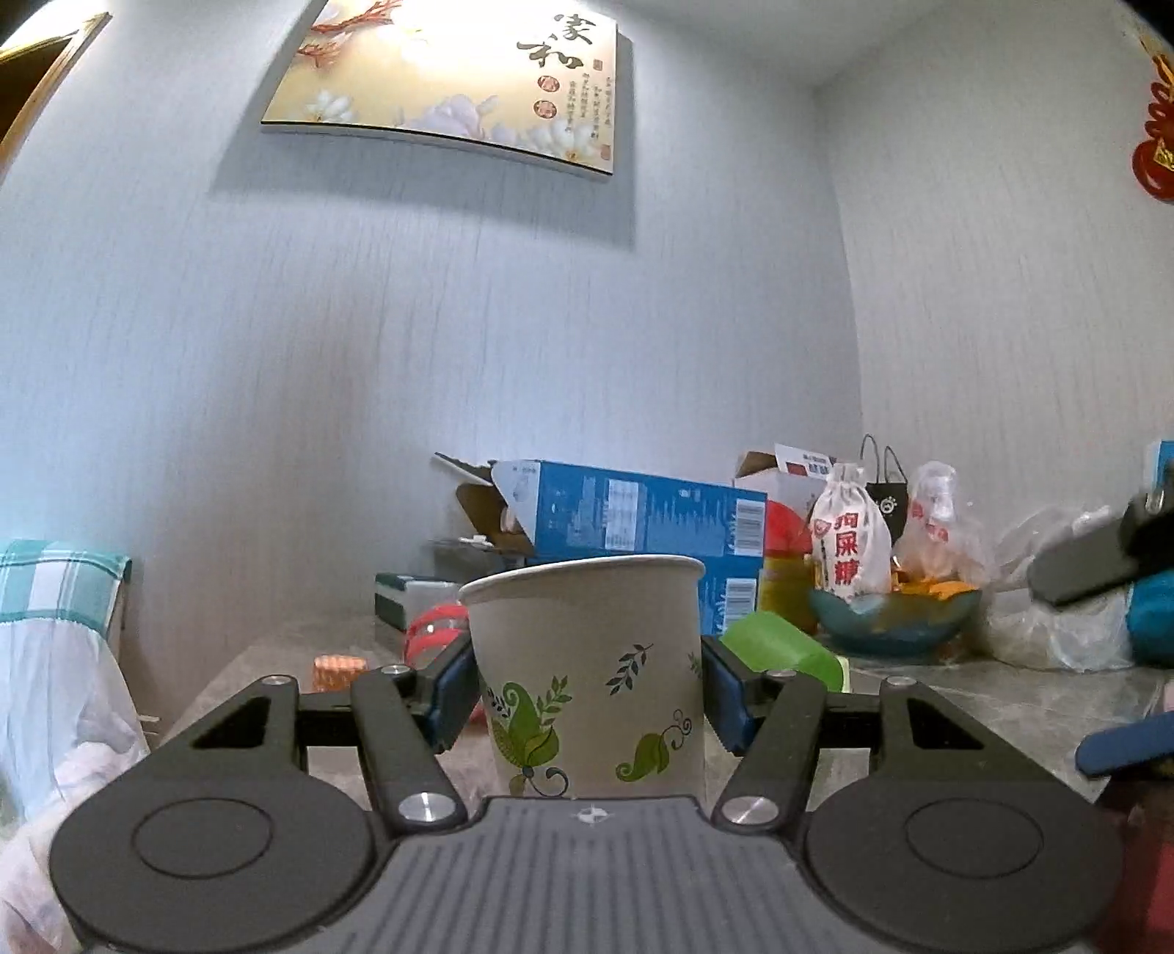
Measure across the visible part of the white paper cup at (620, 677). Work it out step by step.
Real size ≈ 5.3 cm
Endpoints: (480, 677), (700, 677)
Apparent size = 700 - 480 = 220 px
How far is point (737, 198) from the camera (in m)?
1.070
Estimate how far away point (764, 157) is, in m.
1.126
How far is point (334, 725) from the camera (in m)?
0.094
